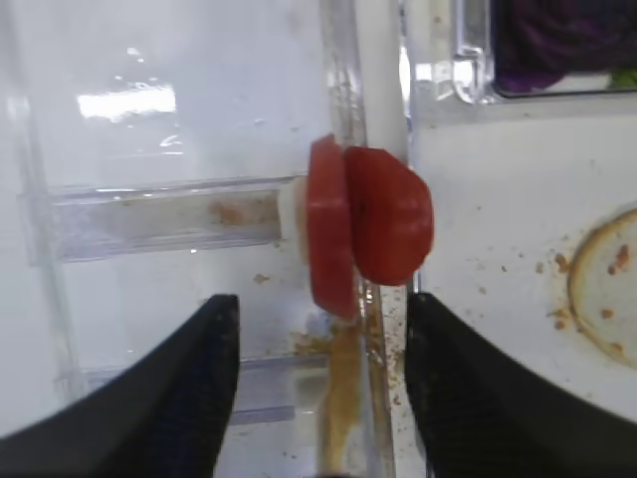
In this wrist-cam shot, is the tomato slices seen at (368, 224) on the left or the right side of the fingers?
right
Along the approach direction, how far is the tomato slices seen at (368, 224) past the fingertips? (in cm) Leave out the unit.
8.5
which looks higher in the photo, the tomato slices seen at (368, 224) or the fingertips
the tomato slices seen at (368, 224)
